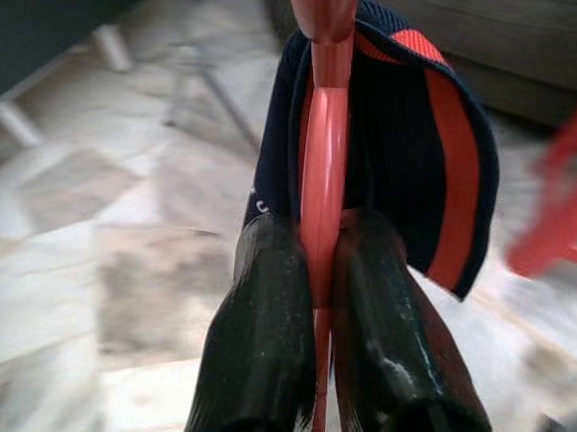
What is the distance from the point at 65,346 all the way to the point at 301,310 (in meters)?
0.95

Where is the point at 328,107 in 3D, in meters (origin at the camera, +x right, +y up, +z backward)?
(0.009, 0.023, -0.085)

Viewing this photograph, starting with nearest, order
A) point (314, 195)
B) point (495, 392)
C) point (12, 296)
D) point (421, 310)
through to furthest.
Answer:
point (421, 310) → point (314, 195) → point (495, 392) → point (12, 296)

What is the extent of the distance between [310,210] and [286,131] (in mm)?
34

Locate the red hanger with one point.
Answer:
(323, 160)

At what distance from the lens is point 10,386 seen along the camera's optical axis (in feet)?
2.70

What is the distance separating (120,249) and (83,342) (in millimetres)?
222

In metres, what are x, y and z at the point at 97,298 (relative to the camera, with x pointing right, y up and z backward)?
(-0.430, -0.184, -0.899)

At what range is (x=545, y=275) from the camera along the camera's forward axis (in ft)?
2.87

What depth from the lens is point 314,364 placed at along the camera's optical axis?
0.202 ft

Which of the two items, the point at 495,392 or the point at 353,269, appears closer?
the point at 353,269

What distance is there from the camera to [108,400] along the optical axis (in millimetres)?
793

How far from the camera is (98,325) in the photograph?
0.87 metres

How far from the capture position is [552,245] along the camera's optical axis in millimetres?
795

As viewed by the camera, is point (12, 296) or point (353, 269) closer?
point (353, 269)

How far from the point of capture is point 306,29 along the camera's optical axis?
75mm

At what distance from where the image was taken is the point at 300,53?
0.329ft

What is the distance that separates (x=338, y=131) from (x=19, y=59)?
1147 millimetres
